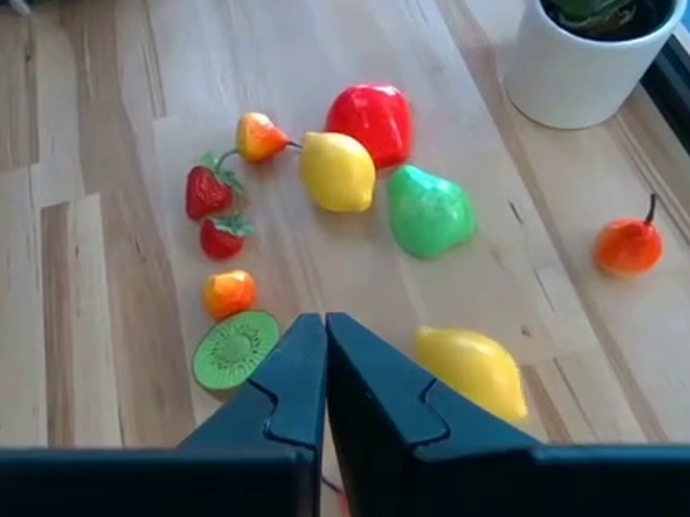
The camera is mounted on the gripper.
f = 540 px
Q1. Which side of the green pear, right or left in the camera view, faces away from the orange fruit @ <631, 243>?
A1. left

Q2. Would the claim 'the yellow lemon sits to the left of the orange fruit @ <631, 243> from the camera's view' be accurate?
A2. yes

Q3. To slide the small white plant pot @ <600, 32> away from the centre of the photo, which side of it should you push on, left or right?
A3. left

